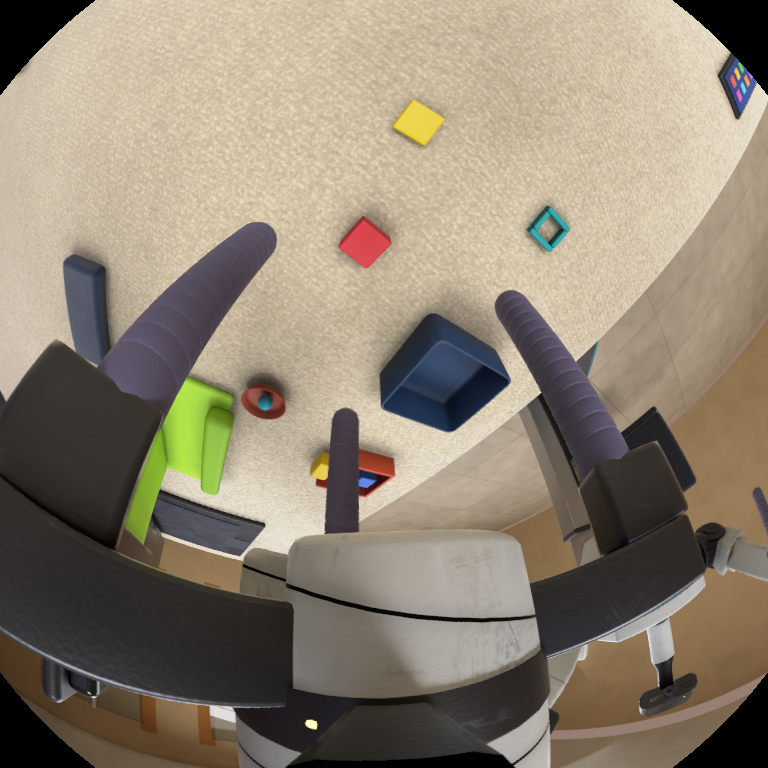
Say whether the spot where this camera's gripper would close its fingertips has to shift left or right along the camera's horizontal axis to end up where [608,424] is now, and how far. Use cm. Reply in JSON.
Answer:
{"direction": "right", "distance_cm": 6.8}

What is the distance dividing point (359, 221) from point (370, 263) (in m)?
0.037

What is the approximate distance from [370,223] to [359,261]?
0.033 metres

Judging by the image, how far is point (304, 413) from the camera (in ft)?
1.256

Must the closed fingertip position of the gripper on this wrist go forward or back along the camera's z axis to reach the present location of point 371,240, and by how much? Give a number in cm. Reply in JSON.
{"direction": "forward", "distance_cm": 7.4}

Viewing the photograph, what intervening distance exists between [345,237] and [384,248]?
1.30 inches

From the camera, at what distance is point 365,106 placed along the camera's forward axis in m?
0.146

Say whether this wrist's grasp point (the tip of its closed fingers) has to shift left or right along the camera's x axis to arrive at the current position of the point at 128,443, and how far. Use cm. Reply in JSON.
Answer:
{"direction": "left", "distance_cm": 3.1}

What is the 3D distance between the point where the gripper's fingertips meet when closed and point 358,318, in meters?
0.152

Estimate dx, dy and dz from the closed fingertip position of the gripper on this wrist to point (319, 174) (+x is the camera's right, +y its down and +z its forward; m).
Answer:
(-0.046, -0.137, 0.046)

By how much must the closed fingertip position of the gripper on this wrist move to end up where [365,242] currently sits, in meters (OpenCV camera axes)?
(-0.010, -0.085, 0.075)

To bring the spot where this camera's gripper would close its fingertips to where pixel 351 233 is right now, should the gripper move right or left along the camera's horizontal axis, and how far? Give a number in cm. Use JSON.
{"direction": "left", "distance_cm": 2.1}

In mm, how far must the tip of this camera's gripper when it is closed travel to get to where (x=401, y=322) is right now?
158

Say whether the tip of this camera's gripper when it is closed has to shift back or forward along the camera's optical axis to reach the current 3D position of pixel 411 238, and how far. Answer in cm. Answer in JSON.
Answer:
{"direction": "forward", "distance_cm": 9.0}

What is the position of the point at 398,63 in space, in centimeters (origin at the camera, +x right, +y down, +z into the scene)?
(1.1, -23.7, 11.8)

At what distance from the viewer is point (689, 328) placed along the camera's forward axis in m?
1.165

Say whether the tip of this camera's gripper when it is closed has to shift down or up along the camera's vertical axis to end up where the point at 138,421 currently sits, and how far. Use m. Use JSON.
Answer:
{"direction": "down", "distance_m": 0.034}

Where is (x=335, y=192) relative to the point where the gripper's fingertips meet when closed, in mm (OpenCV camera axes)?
(-34, -126, 58)

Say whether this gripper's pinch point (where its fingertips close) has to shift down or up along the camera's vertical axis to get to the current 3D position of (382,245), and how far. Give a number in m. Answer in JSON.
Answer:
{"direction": "up", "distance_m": 0.083}

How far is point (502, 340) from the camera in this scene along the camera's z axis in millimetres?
310
